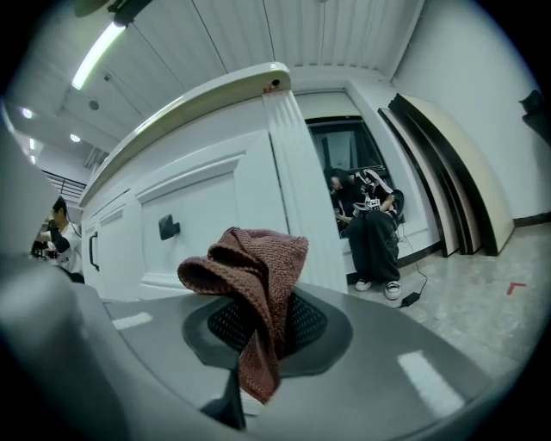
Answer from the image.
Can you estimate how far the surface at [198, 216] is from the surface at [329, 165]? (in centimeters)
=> ~159.1 cm
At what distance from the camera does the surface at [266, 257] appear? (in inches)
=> ~3.4 in
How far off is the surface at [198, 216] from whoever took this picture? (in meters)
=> ~0.153 m
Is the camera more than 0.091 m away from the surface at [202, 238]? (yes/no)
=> yes
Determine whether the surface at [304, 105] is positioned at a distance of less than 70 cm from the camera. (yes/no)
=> no
